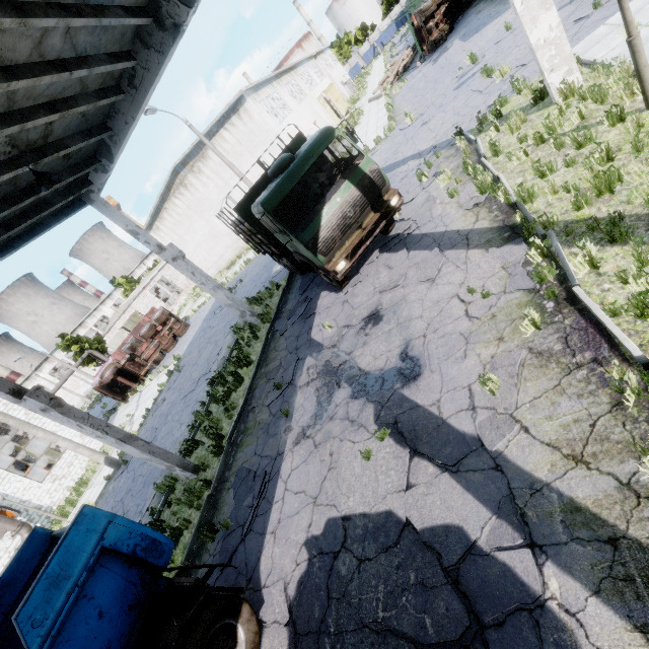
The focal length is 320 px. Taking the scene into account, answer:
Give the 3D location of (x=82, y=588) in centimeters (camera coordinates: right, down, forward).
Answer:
(-286, 312, 384)

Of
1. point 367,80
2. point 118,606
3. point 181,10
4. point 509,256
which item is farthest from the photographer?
point 367,80

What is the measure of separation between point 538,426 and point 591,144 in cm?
600

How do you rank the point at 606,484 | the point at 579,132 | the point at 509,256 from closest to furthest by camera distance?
the point at 606,484, the point at 509,256, the point at 579,132

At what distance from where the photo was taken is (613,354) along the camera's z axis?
3938 mm

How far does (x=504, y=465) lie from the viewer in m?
4.04

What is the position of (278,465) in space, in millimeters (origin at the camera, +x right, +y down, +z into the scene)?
(-1040, 3188, 7312)

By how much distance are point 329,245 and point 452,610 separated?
7.26 metres

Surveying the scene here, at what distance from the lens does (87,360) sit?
46.7 meters

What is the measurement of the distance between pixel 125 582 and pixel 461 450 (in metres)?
4.79

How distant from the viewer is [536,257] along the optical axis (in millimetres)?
5531

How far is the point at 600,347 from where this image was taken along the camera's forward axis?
4082mm

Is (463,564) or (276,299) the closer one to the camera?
(463,564)

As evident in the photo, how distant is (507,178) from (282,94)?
28.7 m

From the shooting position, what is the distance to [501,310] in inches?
217

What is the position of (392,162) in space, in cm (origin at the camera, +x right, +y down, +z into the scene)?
(320, -757, 1518)

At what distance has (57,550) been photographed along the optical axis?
12.3 feet

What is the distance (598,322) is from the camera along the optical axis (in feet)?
14.0

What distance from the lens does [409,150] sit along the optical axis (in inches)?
573

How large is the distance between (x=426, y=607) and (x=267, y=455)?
4923 millimetres

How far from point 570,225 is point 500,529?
499cm

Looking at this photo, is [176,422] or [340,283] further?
[176,422]

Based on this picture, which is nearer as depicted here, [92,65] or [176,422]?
[92,65]
